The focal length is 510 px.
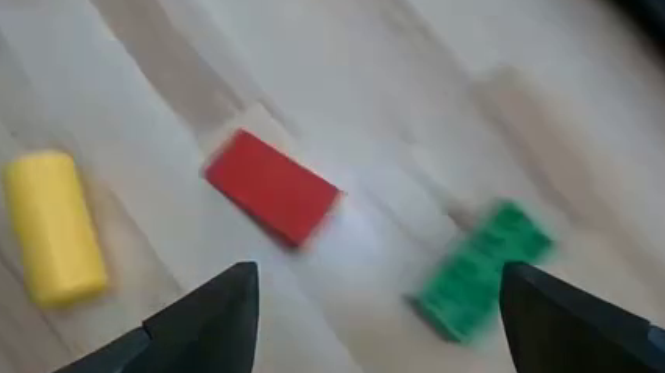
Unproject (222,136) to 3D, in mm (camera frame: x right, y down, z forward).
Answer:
(-53, -24, 245)

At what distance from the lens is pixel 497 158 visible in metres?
0.254

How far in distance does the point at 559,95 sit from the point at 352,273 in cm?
14.3

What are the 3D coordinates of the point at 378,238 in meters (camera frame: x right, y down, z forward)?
(0.022, 0.025, 0.241)

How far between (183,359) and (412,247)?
183mm

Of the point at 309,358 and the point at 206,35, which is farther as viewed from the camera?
the point at 206,35

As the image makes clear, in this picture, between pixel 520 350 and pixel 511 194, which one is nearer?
pixel 520 350

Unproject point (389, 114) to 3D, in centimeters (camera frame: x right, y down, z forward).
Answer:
(2.8, -3.6, 25.5)

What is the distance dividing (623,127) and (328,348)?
0.619 feet

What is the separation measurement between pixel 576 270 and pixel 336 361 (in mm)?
124

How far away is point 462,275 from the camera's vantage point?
22.0cm

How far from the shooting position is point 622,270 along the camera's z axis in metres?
0.246

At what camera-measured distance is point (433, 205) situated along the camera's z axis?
0.246 meters

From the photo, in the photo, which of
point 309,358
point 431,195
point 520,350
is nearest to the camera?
point 520,350

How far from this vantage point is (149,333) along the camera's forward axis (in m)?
0.073

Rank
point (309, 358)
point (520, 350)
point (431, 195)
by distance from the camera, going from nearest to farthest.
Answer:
point (520, 350)
point (309, 358)
point (431, 195)

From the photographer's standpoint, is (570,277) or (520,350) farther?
(570,277)

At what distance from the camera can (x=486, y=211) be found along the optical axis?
0.812ft

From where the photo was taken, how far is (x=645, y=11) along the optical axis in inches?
10.64

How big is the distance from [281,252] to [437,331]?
0.266 feet

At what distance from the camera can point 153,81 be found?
0.249 meters

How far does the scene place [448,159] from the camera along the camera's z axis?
0.252 m
